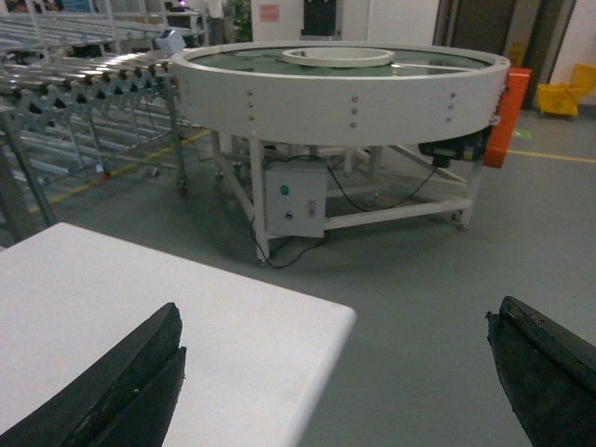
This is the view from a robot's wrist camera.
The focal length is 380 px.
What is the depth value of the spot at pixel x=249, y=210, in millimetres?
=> 1964 millimetres
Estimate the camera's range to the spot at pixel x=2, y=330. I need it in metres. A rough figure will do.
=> 0.43 metres
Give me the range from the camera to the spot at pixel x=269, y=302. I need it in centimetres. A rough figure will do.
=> 46 centimetres
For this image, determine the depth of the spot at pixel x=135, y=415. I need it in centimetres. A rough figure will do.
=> 8 centimetres
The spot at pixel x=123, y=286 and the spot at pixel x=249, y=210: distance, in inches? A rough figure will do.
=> 59 inches
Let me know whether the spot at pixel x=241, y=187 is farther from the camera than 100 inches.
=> no
